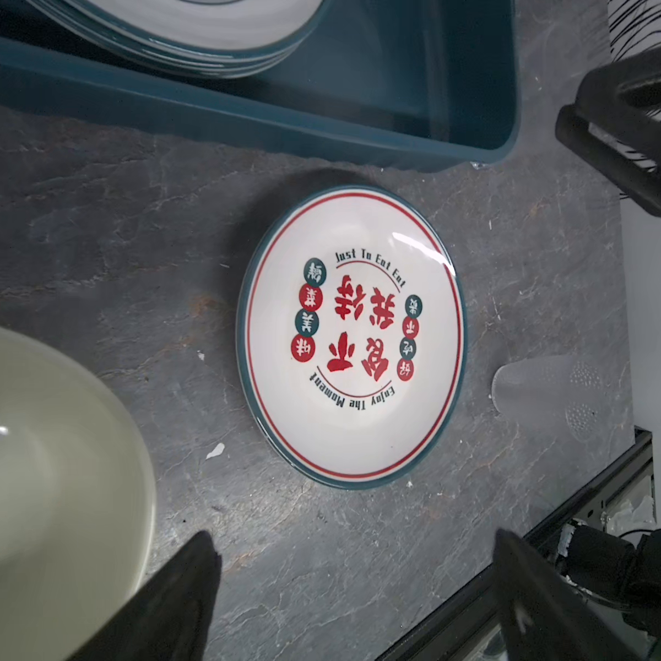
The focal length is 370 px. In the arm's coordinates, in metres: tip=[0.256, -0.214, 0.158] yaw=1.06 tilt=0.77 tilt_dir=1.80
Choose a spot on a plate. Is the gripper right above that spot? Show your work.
Plate: pixel (351, 326)
Where the gripper would land: (200, 434)
Error right in the image ≈ 0.102 m
Error up in the image ≈ 0.062 m
Image right, in the arm's axes = (cos(yaw), sin(yaw)) = (cos(1.06), sin(1.06)) = (0.489, 0.872)
Image up, in the arm's axes = (-sin(yaw), cos(yaw)) = (-0.872, 0.489)
Move = error right * image right + error up * image up = 0.102 * (0.489, 0.872) + 0.062 * (-0.872, 0.489) = (-0.004, 0.119) m
Target = tip + move = (0.256, -0.214) + (-0.004, 0.119) = (0.252, -0.095) m
Length of the move = sqrt((-0.004)^2 + 0.119^2) = 0.119 m
Lined up (within 0.02 m)? 0.119 >= 0.02, so no
